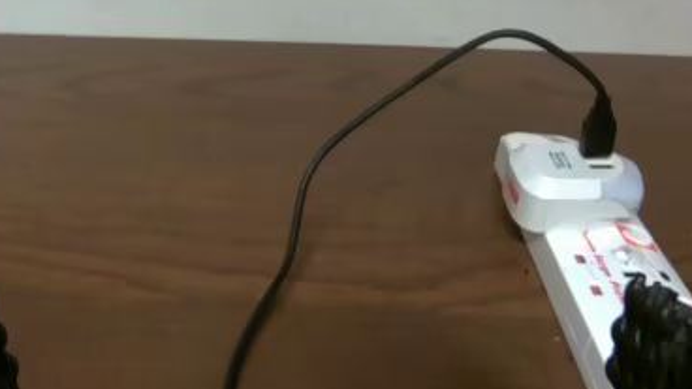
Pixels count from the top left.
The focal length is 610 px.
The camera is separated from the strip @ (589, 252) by 0.336 metres.
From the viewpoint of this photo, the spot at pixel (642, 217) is 0.401 metres away.
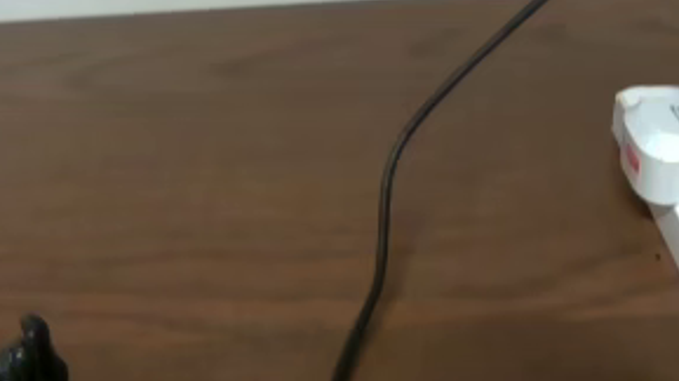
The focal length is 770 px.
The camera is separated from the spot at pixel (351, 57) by 0.525 metres.
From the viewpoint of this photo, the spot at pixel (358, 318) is 0.331 metres away.
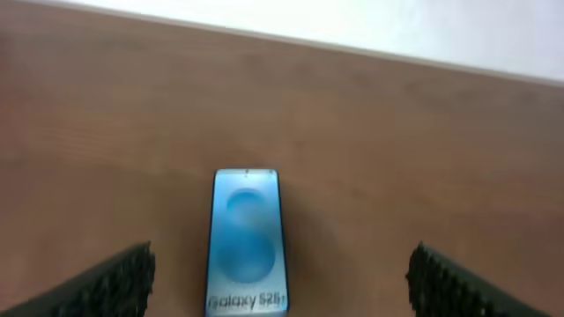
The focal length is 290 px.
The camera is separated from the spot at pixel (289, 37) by 0.555 metres.
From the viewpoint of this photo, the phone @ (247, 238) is 0.288 metres away.
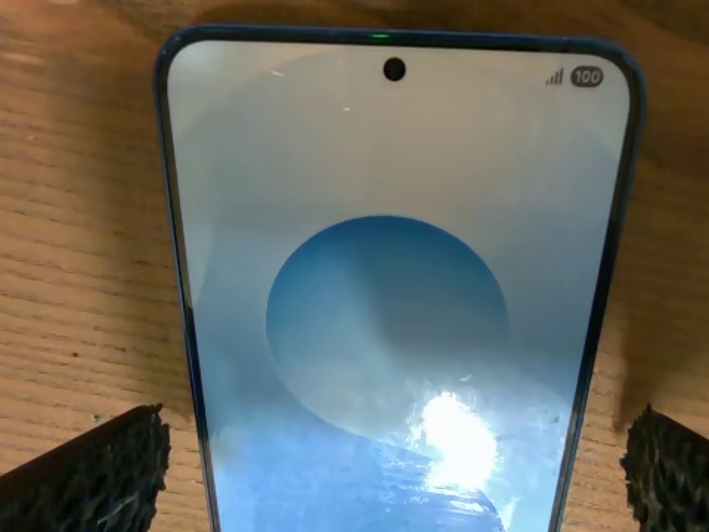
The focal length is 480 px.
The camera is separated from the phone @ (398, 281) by 0.083 metres.
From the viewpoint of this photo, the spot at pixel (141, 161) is 0.091 metres away.
